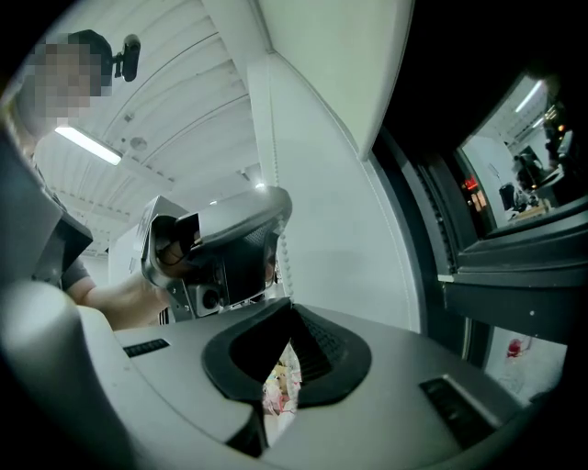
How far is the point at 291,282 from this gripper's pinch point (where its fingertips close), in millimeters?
137

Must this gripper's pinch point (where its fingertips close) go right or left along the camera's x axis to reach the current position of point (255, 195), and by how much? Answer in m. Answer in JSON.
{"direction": "left", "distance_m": 0.021}

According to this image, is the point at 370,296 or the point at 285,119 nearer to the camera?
the point at 370,296

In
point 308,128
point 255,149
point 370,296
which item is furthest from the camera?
point 255,149

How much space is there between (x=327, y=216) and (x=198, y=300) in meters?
0.23

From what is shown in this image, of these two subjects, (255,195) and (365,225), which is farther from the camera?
(365,225)

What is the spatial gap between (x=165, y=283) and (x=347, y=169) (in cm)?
34.5

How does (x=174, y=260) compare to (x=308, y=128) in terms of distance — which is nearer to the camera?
(x=174, y=260)

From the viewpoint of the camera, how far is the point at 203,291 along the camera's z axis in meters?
0.11

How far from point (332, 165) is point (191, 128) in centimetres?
187.8

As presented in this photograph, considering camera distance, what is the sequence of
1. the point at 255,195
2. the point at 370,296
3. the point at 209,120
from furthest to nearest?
1. the point at 209,120
2. the point at 370,296
3. the point at 255,195

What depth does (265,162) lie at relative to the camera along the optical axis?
0.31 metres

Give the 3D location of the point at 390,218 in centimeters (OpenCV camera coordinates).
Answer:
(18.8, -2.7, 22.9)

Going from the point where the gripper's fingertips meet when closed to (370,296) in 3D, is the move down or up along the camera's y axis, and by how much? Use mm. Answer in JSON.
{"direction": "down", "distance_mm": 56}

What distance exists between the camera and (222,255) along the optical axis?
0.13 metres

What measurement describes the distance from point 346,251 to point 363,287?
0.07 metres

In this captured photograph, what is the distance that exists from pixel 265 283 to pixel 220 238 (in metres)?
0.07

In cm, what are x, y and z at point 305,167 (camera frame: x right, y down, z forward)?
(3.2, -14.3, 28.2)

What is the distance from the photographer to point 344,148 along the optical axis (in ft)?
0.90

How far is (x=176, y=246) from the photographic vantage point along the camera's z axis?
0.379 feet

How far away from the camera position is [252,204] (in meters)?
0.11

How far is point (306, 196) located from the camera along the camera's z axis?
10.58 inches

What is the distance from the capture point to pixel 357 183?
25.4cm

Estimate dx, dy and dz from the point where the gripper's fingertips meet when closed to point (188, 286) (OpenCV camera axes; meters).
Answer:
(-0.091, -0.002, 0.004)

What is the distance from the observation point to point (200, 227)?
0.343ft

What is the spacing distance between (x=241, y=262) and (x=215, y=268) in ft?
0.10

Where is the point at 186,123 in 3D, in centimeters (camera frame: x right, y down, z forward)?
(-117.4, -123.7, 108.2)
